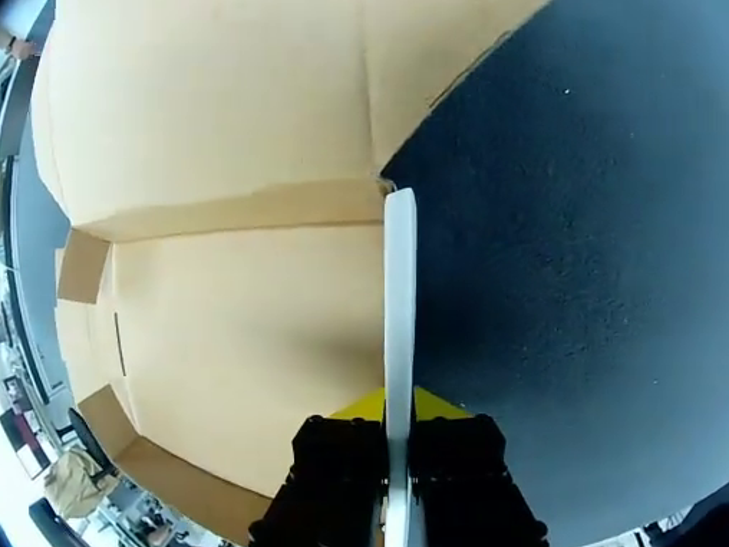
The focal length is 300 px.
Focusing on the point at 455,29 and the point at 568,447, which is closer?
the point at 455,29

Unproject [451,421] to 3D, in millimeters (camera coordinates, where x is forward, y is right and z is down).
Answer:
(72, 23, 40)

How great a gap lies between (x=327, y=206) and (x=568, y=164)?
87 millimetres

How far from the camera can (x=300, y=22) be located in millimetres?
93

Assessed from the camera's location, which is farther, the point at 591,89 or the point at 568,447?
the point at 568,447

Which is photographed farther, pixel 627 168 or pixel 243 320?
pixel 243 320

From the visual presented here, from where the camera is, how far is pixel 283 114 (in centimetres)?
10.0

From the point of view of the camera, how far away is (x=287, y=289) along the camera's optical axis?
112 millimetres

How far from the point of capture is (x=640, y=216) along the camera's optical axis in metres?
0.079

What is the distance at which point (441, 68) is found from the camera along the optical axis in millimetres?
88

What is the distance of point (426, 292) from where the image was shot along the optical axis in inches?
4.17

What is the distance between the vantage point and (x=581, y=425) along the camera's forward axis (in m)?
0.101

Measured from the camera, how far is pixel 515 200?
9.2 cm

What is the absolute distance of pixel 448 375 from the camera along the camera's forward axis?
11.1 cm

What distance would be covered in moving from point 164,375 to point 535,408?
0.198 metres

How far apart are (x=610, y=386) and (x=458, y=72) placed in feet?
0.478

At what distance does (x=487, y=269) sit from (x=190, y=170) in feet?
0.424

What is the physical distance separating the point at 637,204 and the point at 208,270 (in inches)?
7.04

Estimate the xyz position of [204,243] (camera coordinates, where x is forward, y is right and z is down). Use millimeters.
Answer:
(117, -70, -13)

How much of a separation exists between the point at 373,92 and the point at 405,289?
0.243ft

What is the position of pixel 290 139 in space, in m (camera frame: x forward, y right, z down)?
(0.101, -0.028, -0.049)
